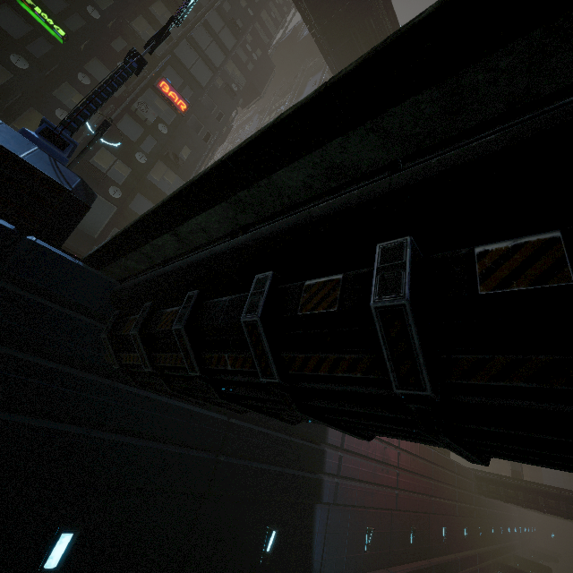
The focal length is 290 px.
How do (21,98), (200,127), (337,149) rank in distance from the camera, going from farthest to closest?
(200,127) > (21,98) > (337,149)

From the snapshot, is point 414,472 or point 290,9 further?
point 290,9

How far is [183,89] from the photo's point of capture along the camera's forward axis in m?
20.5

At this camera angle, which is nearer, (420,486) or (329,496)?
(329,496)

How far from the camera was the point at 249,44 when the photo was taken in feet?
96.9

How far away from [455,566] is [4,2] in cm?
4129

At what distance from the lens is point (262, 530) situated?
8.37 metres

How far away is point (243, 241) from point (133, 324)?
2.54 m

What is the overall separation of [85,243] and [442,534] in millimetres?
28490

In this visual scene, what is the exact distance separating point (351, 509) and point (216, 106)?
29.3 metres

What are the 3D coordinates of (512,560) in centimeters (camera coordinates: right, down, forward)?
(2779, 3373, 3522)

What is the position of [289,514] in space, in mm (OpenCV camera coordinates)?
(101, 7350, 9242)

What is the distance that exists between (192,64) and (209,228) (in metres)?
24.4

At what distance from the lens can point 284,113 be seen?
2385mm

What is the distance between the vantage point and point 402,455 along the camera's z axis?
15844 millimetres

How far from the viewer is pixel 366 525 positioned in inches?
493

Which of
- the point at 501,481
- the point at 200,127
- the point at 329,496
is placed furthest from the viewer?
the point at 501,481

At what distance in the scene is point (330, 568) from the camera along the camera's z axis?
33.9ft

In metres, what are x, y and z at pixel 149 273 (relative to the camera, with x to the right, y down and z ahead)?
(-2.42, -0.23, 5.05)

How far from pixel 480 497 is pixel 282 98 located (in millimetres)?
55217

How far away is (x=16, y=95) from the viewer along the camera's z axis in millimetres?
13570

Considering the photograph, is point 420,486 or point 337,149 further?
point 420,486

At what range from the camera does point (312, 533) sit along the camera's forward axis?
32.4ft
